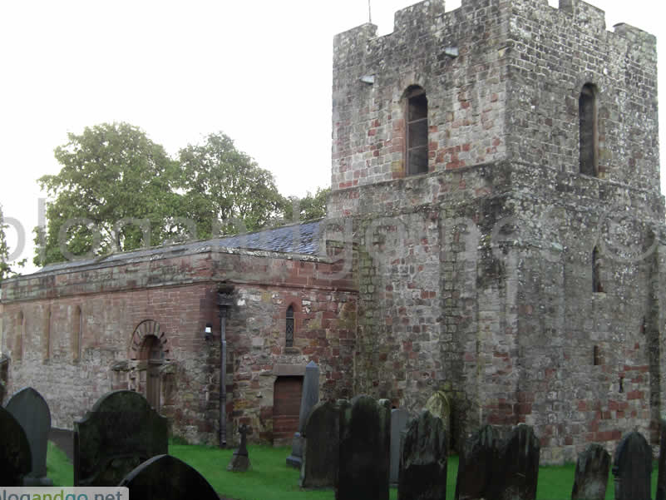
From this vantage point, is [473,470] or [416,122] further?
[416,122]

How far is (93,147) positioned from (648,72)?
27.1 m

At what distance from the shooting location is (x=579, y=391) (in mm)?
18095

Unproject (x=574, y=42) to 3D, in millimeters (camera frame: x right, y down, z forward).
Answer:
(5426, -4678, 19330)

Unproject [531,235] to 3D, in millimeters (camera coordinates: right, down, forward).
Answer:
(4038, -288, 17485)

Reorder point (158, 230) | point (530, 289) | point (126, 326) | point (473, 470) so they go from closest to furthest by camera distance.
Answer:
point (473, 470) < point (530, 289) < point (126, 326) < point (158, 230)

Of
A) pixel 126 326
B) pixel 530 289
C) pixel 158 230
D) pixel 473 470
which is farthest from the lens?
pixel 158 230

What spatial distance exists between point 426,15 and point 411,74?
1.39 metres

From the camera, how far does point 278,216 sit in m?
43.0

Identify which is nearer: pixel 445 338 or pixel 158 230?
pixel 445 338

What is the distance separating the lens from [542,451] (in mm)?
17208

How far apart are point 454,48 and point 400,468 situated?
1055cm

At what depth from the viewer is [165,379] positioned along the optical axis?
1857 cm

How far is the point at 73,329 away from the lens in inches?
912

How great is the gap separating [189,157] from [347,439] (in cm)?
3158

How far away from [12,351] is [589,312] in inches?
675

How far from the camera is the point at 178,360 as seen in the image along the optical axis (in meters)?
18.7

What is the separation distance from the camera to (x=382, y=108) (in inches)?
811

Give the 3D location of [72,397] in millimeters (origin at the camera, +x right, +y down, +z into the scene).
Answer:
(-6926, 3916, 22878)

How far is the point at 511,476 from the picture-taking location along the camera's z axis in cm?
1215

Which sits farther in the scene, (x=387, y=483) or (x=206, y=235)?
(x=206, y=235)

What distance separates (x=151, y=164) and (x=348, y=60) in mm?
21857

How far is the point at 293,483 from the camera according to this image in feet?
46.0
